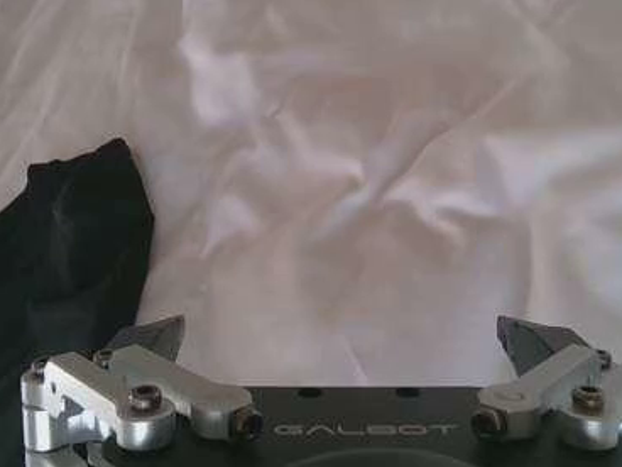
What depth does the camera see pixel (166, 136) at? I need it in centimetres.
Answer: 51.9 cm
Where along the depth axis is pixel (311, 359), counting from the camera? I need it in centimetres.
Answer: 30.4 cm
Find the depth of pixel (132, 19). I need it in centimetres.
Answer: 69.1 cm
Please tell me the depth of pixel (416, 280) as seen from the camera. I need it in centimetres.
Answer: 29.8 cm
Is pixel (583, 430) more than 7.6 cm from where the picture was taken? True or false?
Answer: true
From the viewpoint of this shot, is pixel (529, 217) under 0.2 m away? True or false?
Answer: false
